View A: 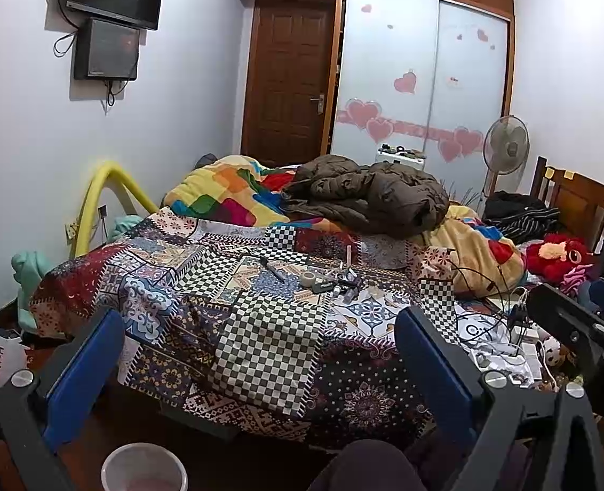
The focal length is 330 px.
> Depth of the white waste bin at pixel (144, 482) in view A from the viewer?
1.9 ft
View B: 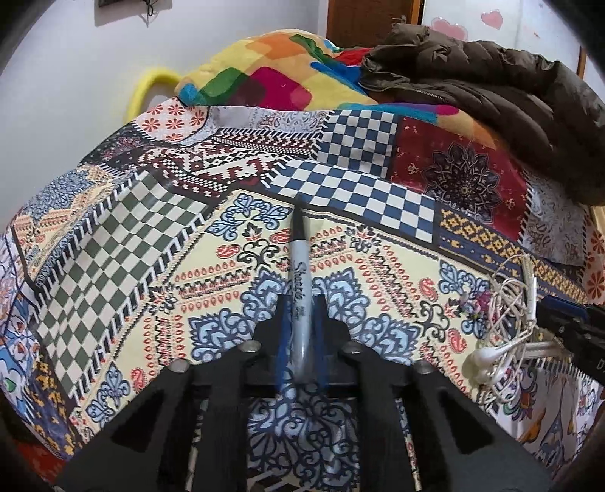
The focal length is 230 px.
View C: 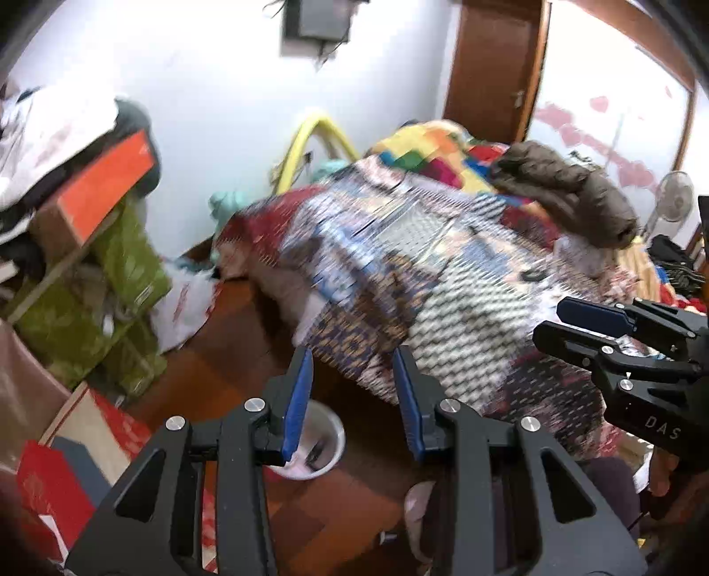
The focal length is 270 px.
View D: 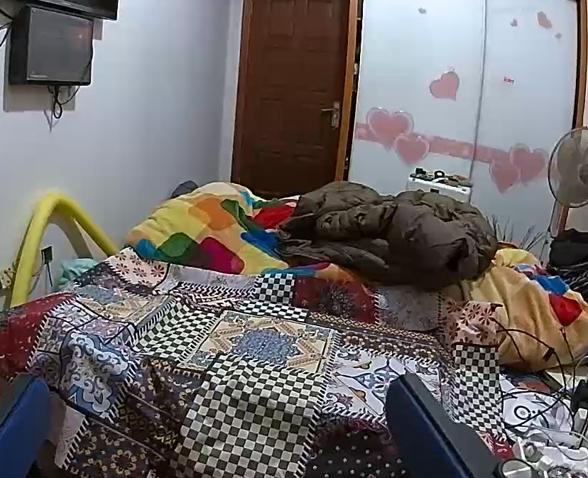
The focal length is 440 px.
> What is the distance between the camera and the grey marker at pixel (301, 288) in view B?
0.4 ft
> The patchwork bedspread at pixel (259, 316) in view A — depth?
2.2 ft
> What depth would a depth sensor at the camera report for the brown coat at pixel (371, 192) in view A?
3.2 ft
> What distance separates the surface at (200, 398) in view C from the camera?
2.3 ft
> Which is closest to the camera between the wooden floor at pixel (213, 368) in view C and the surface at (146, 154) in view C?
the surface at (146, 154) in view C
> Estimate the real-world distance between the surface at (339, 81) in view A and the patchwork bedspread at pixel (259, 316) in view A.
7.4 ft
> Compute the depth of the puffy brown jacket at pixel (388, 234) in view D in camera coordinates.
3.4 ft
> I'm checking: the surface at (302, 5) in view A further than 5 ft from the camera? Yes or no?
yes
